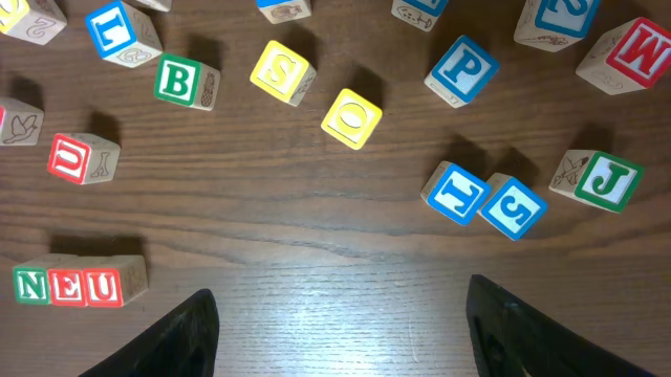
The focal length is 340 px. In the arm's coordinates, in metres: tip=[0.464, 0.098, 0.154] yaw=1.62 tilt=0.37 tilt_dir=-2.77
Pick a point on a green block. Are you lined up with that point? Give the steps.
Green block: pixel (611, 177)
Spot straight below the gripper: (359, 217)
Error right in the picture ≈ 0.150 m
Error up in the picture ≈ 0.034 m
Picture right, in the arm's axes = (cos(yaw), sin(yaw)) = (cos(1.62), sin(1.62)) = (-0.049, 0.999)
Picture up, in the arm's axes = (-sin(yaw), cos(yaw)) = (-0.999, -0.049)
Move = error right × picture right + error up × picture up = 0.150 × (-0.049, 0.999) + 0.034 × (-0.999, -0.049) = (-0.041, 0.148) m
Goal = tip + move = (0.464, 0.098) + (-0.041, 0.148) = (0.423, 0.246) m
Distance to move = √((-0.041)² + 0.148²) = 0.154 m
Lined up (within 0.02 m)? 0.154 ≥ 0.02, so no
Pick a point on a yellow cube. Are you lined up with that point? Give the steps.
Yellow cube: pixel (352, 118)
Spot straight below the gripper: (359, 217)
Error right in the picture ≈ -0.004 m
Error up in the picture ≈ 0.068 m
Picture right, in the arm's axes = (cos(yaw), sin(yaw)) = (cos(1.62), sin(1.62)) = (-0.049, 0.999)
Picture up, in the arm's axes = (-sin(yaw), cos(yaw)) = (-0.999, -0.049)
Move = error right × picture right + error up × picture up = -0.004 × (-0.049, 0.999) + 0.068 × (-0.999, -0.049) = (-0.068, -0.007) m
Goal = tip + move = (0.464, 0.098) + (-0.068, -0.007) = (0.396, 0.091) m
Distance to move = √((-0.068)² + (-0.007)²) = 0.068 m
Lined up (within 0.02 m)? 0.068 ≥ 0.02, so no
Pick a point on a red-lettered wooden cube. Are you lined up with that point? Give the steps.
Red-lettered wooden cube: pixel (117, 278)
Spot straight below the gripper: (359, 217)
Error right in the picture ≈ -0.177 m
Error up in the picture ≈ -0.046 m
Picture right, in the arm's axes = (cos(yaw), sin(yaw)) = (cos(1.62), sin(1.62)) = (-0.049, 0.999)
Picture up, in the arm's axes = (-sin(yaw), cos(yaw)) = (-0.999, -0.049)
Move = error right × picture right + error up × picture up = -0.177 × (-0.049, 0.999) + (-0.046) × (-0.999, -0.049) = (0.055, -0.175) m
Goal = tip + move = (0.464, 0.098) + (0.055, -0.175) = (0.519, -0.077) m
Distance to move = √(0.055² + (-0.175)²) = 0.183 m
Lined up (within 0.02 m)? 0.183 ≥ 0.02, so no
